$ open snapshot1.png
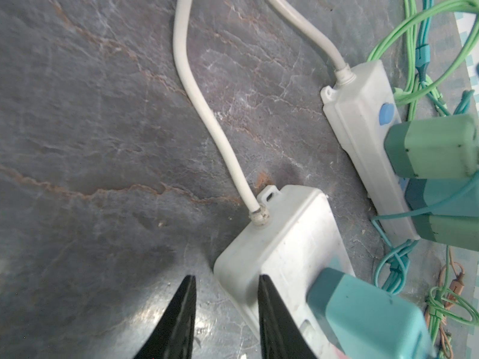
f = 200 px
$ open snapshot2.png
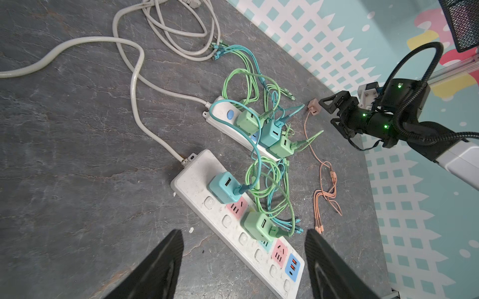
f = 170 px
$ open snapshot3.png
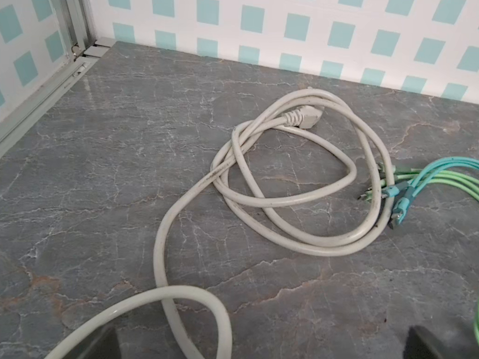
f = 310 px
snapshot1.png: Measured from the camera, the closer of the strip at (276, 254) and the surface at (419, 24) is the strip at (276, 254).
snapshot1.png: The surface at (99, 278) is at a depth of 9 cm.
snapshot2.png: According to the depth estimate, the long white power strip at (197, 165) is 27 cm from the camera.
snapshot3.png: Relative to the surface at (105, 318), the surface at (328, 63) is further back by 25 cm.
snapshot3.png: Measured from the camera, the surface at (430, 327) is 20 cm away.
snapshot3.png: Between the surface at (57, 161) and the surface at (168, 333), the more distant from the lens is the surface at (57, 161).
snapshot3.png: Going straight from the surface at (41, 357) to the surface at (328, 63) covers 42 cm.
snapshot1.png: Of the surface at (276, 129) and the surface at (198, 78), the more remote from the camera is the surface at (276, 129).
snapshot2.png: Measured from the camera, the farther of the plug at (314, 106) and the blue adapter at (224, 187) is the plug.
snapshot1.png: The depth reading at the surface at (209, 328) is 12 cm.
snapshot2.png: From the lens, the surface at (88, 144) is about 22 cm away.
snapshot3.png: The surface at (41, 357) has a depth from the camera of 17 cm.
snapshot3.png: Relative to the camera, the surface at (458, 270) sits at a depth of 22 cm.
